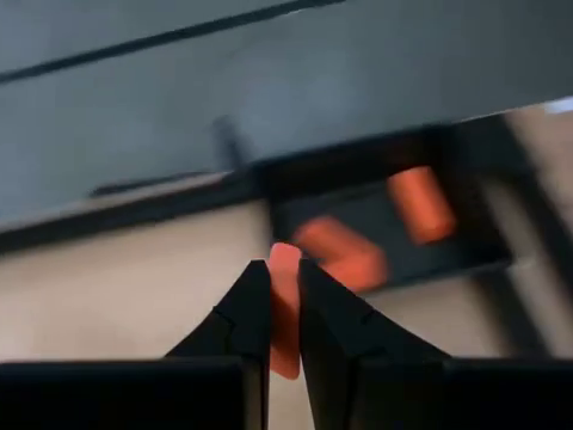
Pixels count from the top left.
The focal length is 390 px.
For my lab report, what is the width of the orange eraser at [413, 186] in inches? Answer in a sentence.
I'd say 1.3 inches.
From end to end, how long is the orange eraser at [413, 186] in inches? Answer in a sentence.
That's around 2.3 inches.
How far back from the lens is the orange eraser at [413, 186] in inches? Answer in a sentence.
Its depth is about 11.7 inches.
